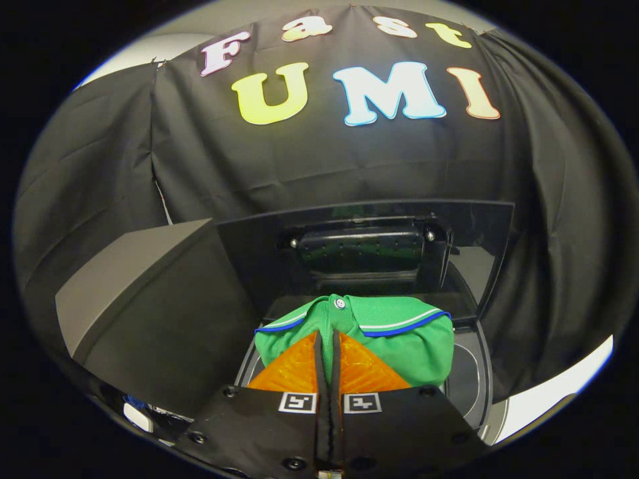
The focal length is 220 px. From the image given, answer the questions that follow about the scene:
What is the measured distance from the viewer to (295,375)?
0.274 feet

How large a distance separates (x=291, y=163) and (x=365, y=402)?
82.7 cm

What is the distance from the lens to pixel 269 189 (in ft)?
2.732

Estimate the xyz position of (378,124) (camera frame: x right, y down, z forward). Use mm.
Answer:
(193, -457, 629)

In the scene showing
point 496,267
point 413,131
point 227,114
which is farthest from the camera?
point 227,114

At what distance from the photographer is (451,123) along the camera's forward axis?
55.6cm

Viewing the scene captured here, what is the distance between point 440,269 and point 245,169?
0.820m

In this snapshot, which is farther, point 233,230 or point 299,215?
point 233,230

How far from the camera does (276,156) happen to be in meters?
0.770

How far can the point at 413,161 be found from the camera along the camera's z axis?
2.153 ft

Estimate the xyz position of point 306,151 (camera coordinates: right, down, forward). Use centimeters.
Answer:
(-5.2, -37.2, 74.1)

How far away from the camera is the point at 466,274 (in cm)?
22.6

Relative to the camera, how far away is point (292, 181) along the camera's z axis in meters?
0.799

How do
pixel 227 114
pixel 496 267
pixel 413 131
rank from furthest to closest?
pixel 227 114
pixel 413 131
pixel 496 267

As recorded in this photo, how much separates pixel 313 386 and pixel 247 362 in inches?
11.98

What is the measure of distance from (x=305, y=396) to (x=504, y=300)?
1.065 metres

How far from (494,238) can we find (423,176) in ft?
1.843

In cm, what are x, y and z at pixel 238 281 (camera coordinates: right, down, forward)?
(-13.7, 7.8, 34.3)

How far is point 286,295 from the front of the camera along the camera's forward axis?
326 millimetres

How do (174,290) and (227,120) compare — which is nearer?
(174,290)

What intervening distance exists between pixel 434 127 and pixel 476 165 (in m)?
0.224

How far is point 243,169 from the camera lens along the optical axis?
2.662 ft

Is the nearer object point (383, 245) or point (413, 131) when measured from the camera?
point (383, 245)
